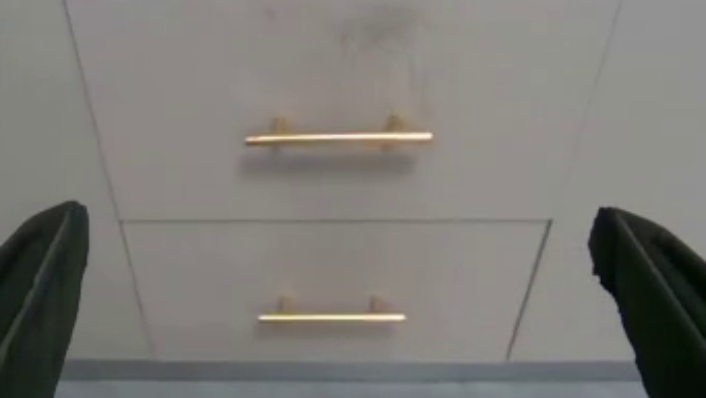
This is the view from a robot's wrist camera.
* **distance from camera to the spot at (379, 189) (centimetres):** 59.8
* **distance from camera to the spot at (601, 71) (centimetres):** 54.2
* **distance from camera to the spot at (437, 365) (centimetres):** 83.9
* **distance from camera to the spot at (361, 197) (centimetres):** 60.1
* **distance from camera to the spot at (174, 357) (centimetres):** 72.5
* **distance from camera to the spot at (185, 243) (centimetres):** 62.1
